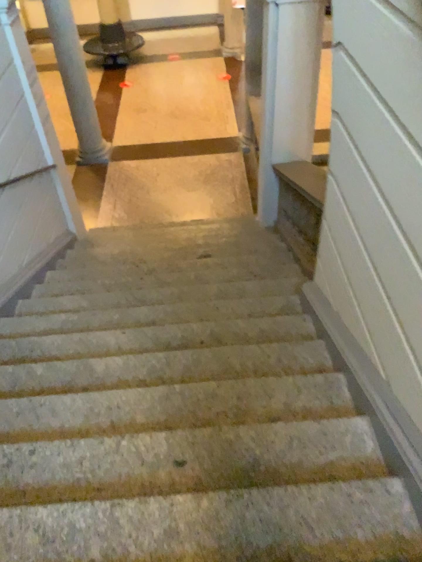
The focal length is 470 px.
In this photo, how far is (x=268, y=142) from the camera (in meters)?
4.74

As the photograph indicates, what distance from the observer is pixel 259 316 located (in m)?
3.27

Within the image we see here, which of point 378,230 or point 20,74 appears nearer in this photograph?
point 378,230

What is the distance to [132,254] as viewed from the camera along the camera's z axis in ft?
15.9

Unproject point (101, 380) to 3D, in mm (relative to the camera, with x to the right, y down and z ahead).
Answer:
(-602, 580, 2607)

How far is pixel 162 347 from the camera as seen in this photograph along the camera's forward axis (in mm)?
2930

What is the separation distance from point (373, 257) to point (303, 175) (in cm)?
218

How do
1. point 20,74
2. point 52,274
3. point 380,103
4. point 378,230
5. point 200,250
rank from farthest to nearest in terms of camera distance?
point 200,250
point 52,274
point 20,74
point 378,230
point 380,103

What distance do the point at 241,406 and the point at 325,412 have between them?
395mm

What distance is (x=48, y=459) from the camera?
2.00m

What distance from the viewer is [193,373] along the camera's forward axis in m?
2.61

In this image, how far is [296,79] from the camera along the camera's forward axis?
431cm

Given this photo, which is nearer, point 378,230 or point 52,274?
point 378,230

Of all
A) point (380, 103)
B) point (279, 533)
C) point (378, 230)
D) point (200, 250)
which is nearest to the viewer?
point (279, 533)

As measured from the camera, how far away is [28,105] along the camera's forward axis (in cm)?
407

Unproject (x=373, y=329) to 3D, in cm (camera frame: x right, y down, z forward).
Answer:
(73, 24, 209)

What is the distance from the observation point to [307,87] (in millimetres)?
4410

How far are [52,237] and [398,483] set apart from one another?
3818 mm

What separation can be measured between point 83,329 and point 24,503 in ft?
4.92

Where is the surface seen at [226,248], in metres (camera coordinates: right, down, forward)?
(0.17, -0.28, 4.87)

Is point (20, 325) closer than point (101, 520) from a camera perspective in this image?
No

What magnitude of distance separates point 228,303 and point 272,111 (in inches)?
82.3

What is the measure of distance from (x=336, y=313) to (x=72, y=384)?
5.03 ft
